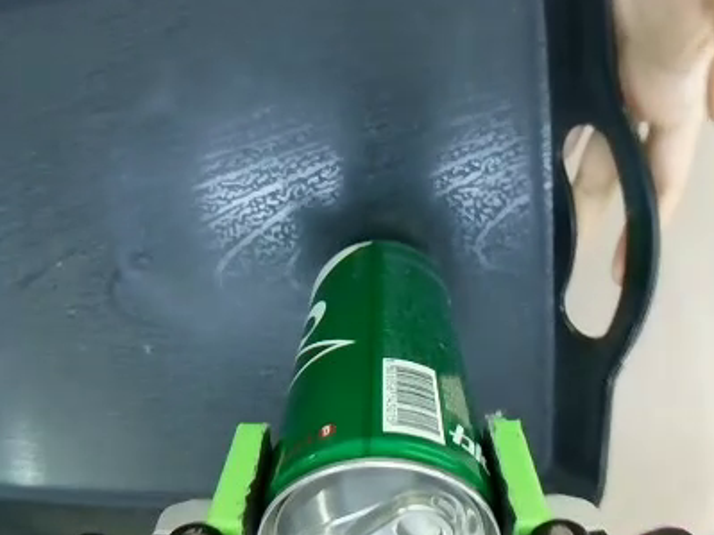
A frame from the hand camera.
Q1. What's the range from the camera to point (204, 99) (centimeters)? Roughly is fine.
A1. 27

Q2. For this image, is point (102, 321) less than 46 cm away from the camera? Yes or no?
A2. yes

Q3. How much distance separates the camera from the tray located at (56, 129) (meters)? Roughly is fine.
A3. 0.27

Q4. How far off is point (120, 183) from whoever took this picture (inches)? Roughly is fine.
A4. 11

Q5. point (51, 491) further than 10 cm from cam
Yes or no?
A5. yes

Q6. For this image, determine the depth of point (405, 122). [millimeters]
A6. 264

